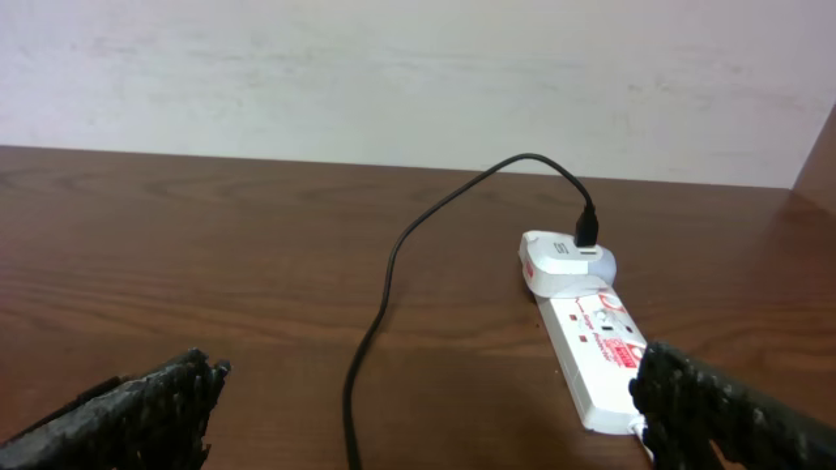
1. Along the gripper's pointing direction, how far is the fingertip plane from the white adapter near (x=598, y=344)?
0.172m.
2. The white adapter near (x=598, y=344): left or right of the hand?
Right.
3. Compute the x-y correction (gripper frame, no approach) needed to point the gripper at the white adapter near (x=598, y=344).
0.132m to the right, 0.127m down.
